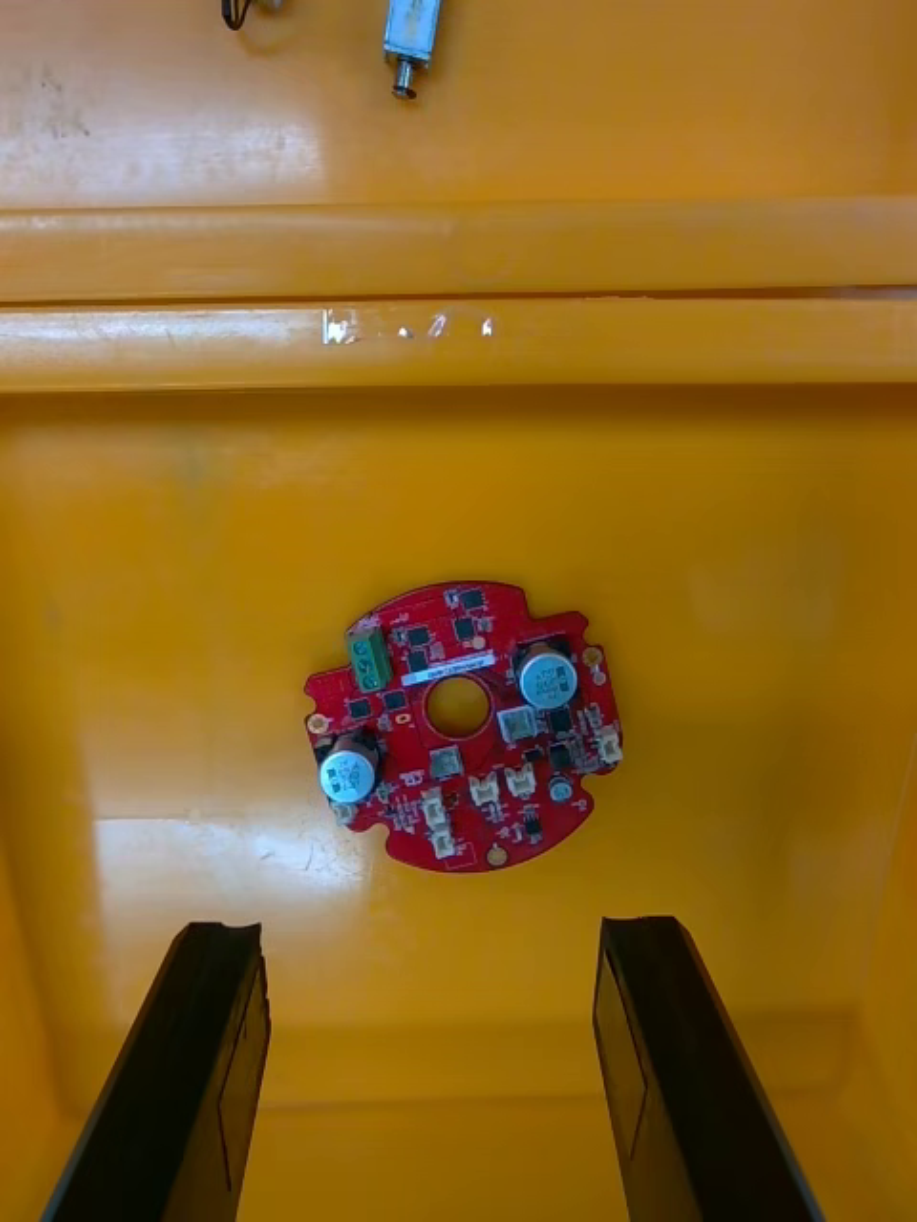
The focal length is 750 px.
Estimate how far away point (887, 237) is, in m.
0.134
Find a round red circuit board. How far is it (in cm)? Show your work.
Location: (461, 720)
Opposite edges: (319, 762), (612, 691)
Apparent size = √((612 - 319)² + (762 - 691)²) = 301 px
Real size ≈ 8.8 cm
Depth = focal length × real size / apparent size = 750 × 8.8 / 301 = 21.9 cm
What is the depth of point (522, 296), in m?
0.137
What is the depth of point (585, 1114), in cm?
28.4
